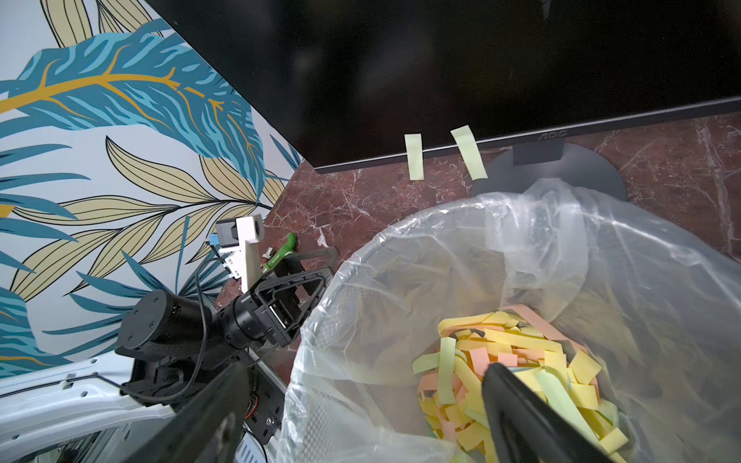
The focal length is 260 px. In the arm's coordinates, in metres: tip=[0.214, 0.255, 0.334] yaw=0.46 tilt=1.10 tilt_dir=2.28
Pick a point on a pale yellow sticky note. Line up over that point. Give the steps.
Pale yellow sticky note: pixel (461, 134)
Going straight down, the gripper lands at: (467, 401)
Error right in the image ≈ 0.060 m, after correcting for the viewing angle (in raw pixels, the point is left of the landing spot)
Error up in the image ≈ 0.229 m
Image right, in the arm's axes = (cos(yaw), sin(yaw)) = (cos(0.46), sin(0.46)) = (0.896, 0.444)
Image up, in the arm's axes = (-sin(yaw), cos(yaw)) = (-0.444, 0.896)
Move = error right · image right + error up · image up = 0.060 · (0.896, 0.444) + 0.229 · (-0.444, 0.896) = (-0.048, 0.232) m
New position = tip + move = (0.214, 0.255) + (-0.048, 0.232) = (0.166, 0.487) m
Distance to move = √((-0.048)² + 0.232²) = 0.237 m
Lined up before the move (within 0.02 m)? 0.237 ≥ 0.02, so no
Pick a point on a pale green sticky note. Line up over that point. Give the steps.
Pale green sticky note: pixel (413, 139)
Going straight down, the gripper lands at: (467, 401)
Error right in the image ≈ 0.008 m, after correcting for the viewing angle (in raw pixels, the point is left of the landing spot)
Error up in the image ≈ 0.241 m
Image right, in the arm's axes = (cos(yaw), sin(yaw)) = (cos(0.46), sin(0.46)) = (0.896, 0.444)
Image up, in the arm's axes = (-sin(yaw), cos(yaw)) = (-0.444, 0.896)
Move = error right · image right + error up · image up = 0.008 · (0.896, 0.444) + 0.241 · (-0.444, 0.896) = (-0.100, 0.219) m
New position = tip + move = (0.214, 0.255) + (-0.100, 0.219) = (0.114, 0.474) m
Distance to move = √((-0.100)² + 0.219²) = 0.241 m
Lined up before the move (within 0.02 m)? 0.241 ≥ 0.02, so no
